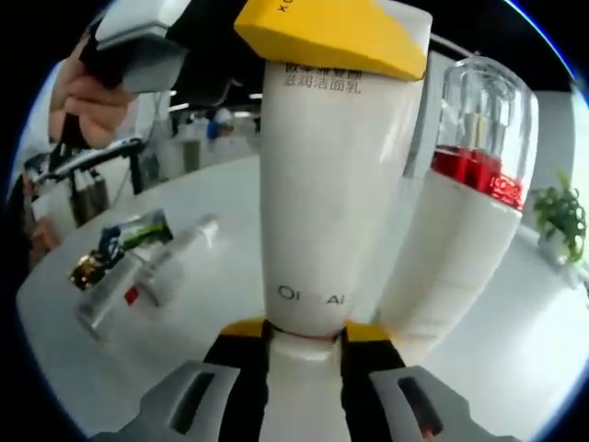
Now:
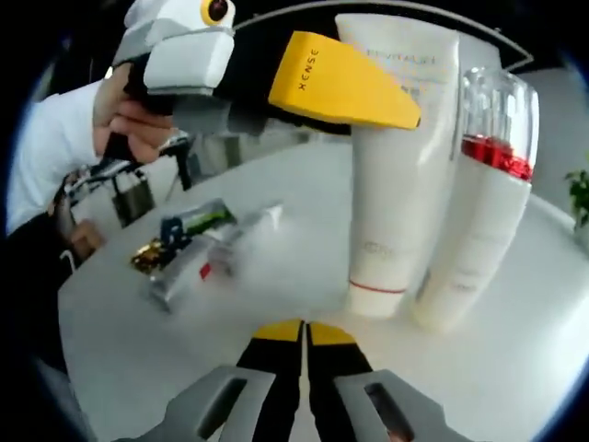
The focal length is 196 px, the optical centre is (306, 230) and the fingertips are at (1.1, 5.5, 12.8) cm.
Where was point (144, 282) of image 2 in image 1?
[78, 300]
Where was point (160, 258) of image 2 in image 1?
[95, 274]
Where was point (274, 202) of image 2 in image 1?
[209, 219]
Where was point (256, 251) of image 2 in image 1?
[185, 276]
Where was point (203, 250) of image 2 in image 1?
[130, 271]
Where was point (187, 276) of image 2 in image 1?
[114, 301]
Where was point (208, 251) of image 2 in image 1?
[134, 274]
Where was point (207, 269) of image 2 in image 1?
[134, 294]
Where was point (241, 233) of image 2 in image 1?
[169, 255]
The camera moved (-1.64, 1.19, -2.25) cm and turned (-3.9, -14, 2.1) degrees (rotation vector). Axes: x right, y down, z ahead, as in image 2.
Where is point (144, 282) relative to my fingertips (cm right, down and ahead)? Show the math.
Match in image 1: (78, 300)
Lens distortion: too large to triangulate
Estimated depth ≈ 15.6 cm
Right of the camera ≈ -18.1 cm
Down from the camera ≈ 5.8 cm
From the fingertips = (right, down, depth) - fingertips = (-18.1, 5.8, 15.6) - (1.1, 5.5, 12.8) = (-19.2, 0.3, 2.8) cm
Between the fingers? no
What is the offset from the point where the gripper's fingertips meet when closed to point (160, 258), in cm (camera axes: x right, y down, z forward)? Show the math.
Match in image 1: (95, 274)
Lens distortion: too large to triangulate
Estimated depth ≈ 18.9 cm
Right of the camera ≈ -17.8 cm
Down from the camera ≈ 3.4 cm
From the fingertips = (right, down, depth) - fingertips = (-17.8, 3.4, 18.9) - (1.1, 5.5, 12.8) = (-18.9, -2.1, 6.1) cm
Between the fingers? no
